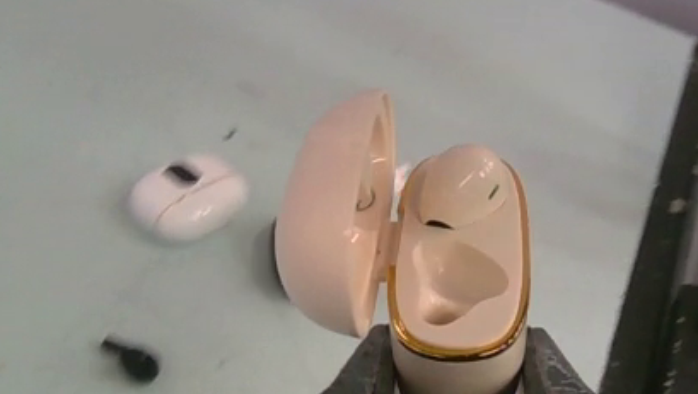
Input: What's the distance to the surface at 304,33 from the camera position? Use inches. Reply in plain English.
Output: The surface at 304,33 is at a depth of 21.6 inches.
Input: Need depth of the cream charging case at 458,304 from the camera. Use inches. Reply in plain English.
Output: Seen from the camera, the cream charging case at 458,304 lies at a depth of 4.5 inches.
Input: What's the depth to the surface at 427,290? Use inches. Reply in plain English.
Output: The surface at 427,290 lies at roughly 4.6 inches from the camera.
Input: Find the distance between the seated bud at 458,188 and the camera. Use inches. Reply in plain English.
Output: The estimated depth of the seated bud at 458,188 from the camera is 4.9 inches.
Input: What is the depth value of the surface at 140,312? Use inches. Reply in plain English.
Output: In this image, the depth of the surface at 140,312 is roughly 14.1 inches.
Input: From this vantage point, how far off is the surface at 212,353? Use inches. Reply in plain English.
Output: In camera coordinates, the surface at 212,353 has a depth of 13.6 inches.
